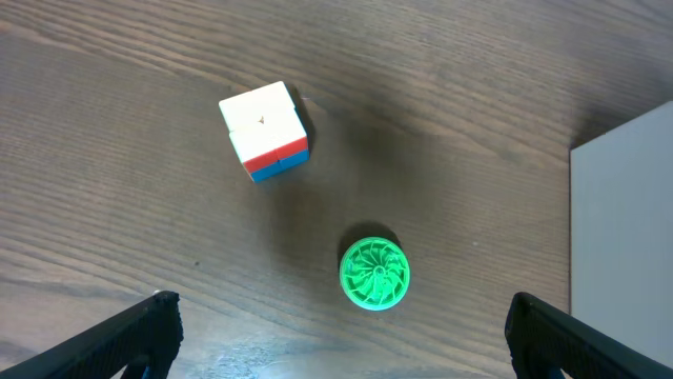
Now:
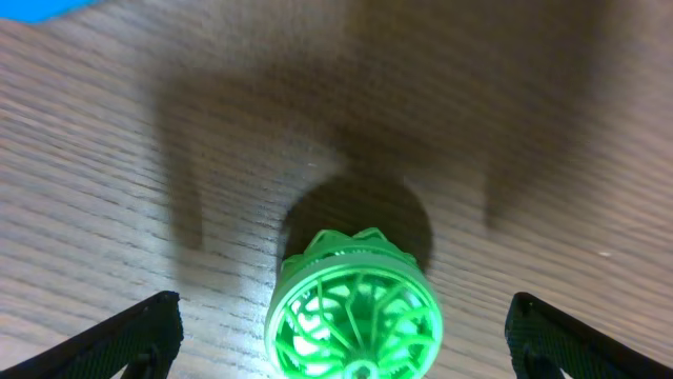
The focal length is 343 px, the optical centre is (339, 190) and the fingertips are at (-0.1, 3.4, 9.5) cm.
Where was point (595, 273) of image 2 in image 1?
[475, 253]
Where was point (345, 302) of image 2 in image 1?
[369, 254]
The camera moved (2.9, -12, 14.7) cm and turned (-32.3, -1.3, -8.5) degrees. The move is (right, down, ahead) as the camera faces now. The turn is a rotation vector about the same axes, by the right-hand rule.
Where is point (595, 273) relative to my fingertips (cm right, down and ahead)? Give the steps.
Match in image 1: (475, 253)
Lens distortion: small
Without the rotation = (475, 253) rotated by (32.3, 1.3, 8.5) degrees = (494, 75)
Disparity in y = 75 - 273 = -198 px
Pixels from centre = 75 - 190 = -115 px
Depth = (focal length * move down - pixels from centre * move ahead) / disparity = (343 * (-12) - (-115) * 14.7) / (-198) = (-4116 - (-1690.5)) / (-198) = -2425.5 / (-198) = 12.2 cm
Right of the camera = (x - centre x) * depth / focal length = (595 - 339) * 12.2 / 343 = 9.1 cm
Down from the camera = (y - centre y) * depth / focal length = (273 - 190) * 12.2 / 343 = 3.0 cm
From the fingertips = (right, down, depth) - fingertips = (9.1, 3.0, 12.2) - (-0.1, 3.4, 9.5) = (9.2, -0.4, 2.7) cm
Is that point where the fingertips would close? no
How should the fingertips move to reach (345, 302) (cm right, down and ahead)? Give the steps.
Match in image 1: (369, 254)
Lens distortion: small
Without the rotation = (369, 254) rotated by (32.3, 1.3, 8.5) degrees = (384, 59)
Disparity in y = 59 - 302 = -243 px
Pixels from centre = 59 - 190 = -131 px
Depth = (focal length * move down - pixels from centre * move ahead) / disparity = (343 * (-12) - (-131) * 14.7) / (-243) = (-4116 - (-1925.7)) / (-243) = -2190.3 / (-243) = 9.0 cm
Right of the camera = (x - centre x) * depth / focal length = (345 - 339) * 9.0 / 343 = 0.2 cm
Down from the camera = (y - centre y) * depth / focal length = (302 - 190) * 9.0 / 343 = 2.9 cm
From the fingertips = (right, down, depth) - fingertips = (0.2, 2.9, 9.0) - (-0.1, 3.4, 9.5) = (0.3, -0.5, -0.5) cm
Is that point where the fingertips would close? yes
